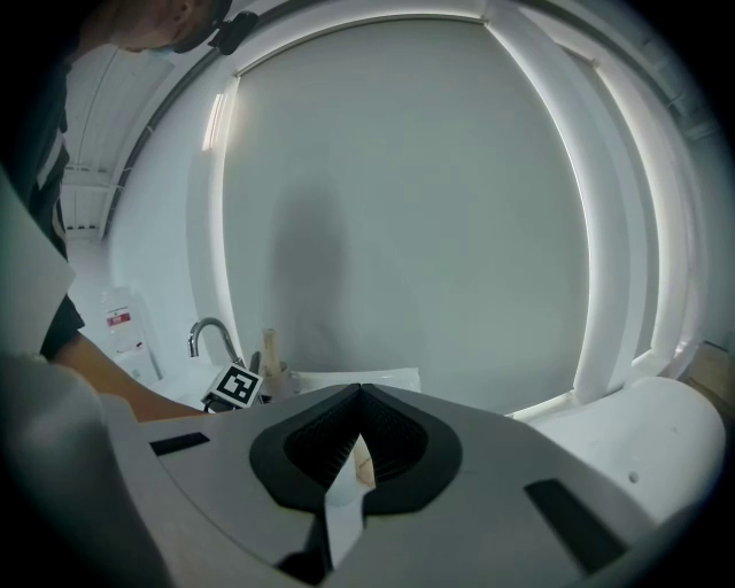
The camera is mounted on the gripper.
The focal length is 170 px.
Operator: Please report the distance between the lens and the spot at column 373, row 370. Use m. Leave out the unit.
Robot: 0.571
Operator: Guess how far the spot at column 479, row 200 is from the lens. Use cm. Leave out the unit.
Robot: 43.4
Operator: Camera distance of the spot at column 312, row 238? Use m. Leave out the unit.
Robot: 0.532
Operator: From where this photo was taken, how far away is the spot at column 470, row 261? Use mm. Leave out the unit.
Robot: 470
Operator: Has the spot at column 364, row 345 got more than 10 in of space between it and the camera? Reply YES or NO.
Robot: YES
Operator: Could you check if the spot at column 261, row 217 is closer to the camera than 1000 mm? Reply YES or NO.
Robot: YES
